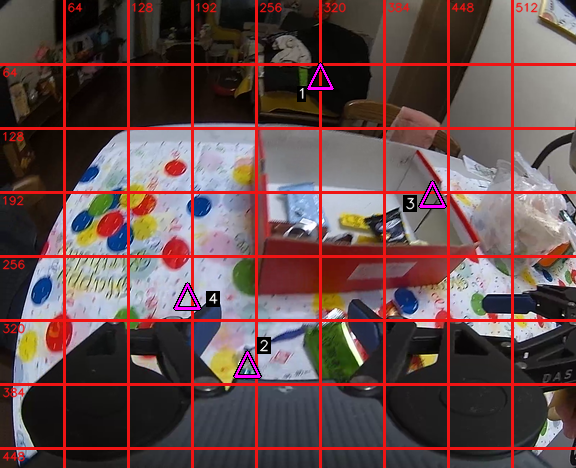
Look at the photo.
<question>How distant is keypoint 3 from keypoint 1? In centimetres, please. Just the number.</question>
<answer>167.9</answer>
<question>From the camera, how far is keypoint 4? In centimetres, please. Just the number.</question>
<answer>29.7</answer>
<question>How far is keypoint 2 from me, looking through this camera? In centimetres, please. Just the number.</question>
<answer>26.1</answer>
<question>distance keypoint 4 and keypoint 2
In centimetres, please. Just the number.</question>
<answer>10.5</answer>
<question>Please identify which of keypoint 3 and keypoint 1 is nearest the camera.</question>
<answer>keypoint 3</answer>
